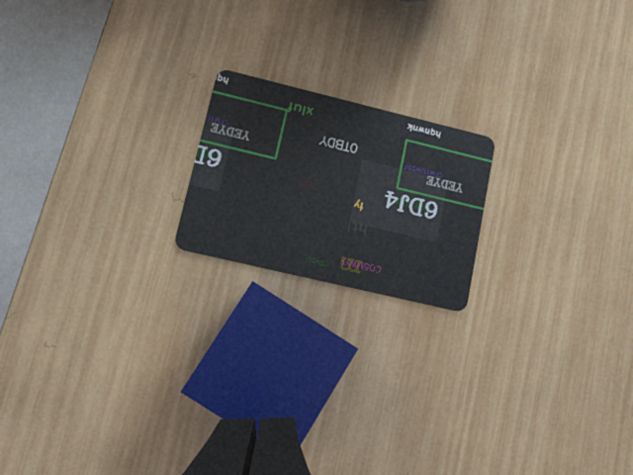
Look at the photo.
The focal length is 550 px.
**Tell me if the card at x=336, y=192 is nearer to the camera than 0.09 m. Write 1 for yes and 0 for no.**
0

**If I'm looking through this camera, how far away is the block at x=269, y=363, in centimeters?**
In this image, the depth of the block at x=269, y=363 is roughly 12.3 cm.

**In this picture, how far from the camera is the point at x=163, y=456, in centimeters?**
The point at x=163, y=456 lies at roughly 14.6 cm from the camera.

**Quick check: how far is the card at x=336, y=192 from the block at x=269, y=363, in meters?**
The 3D distance between the card at x=336, y=192 and the block at x=269, y=363 comes to 0.057 m.

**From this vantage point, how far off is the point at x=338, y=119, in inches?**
The distance from the camera to the point at x=338, y=119 is 6.4 in.

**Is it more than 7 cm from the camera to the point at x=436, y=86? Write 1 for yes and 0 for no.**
1

